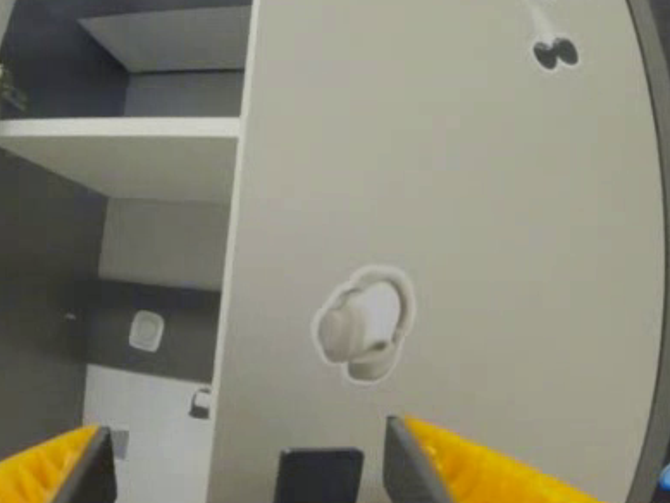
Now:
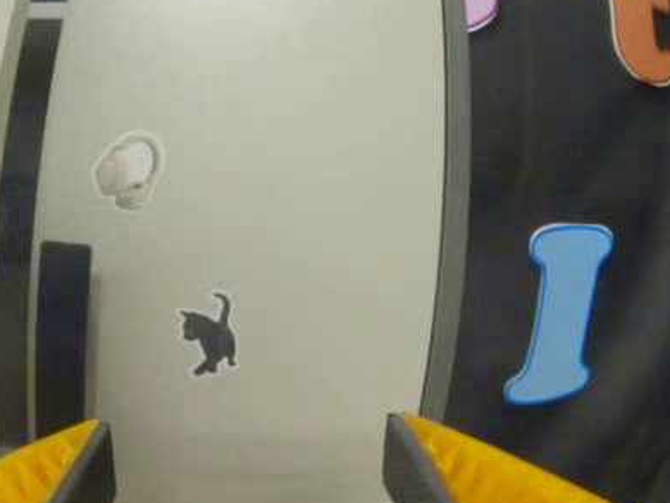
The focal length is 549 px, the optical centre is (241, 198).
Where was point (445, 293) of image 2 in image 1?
[661, 423]
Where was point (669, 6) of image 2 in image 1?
out of view
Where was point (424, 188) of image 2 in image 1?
[649, 315]
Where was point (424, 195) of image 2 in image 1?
[649, 322]
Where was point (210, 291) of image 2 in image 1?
hidden
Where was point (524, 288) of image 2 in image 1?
out of view
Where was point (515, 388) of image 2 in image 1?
out of view
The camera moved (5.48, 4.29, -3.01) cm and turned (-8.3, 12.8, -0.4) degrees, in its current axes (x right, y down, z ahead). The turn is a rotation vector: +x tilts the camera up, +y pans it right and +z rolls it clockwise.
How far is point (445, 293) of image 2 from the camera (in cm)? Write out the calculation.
In image 1: (661, 423)
Lens distortion: too large to triangulate
Estimated depth ≈ 32.0 cm
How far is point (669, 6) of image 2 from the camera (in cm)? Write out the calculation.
In image 1: out of view, so can't triangulate
Estimated depth ≈ 70.7 cm
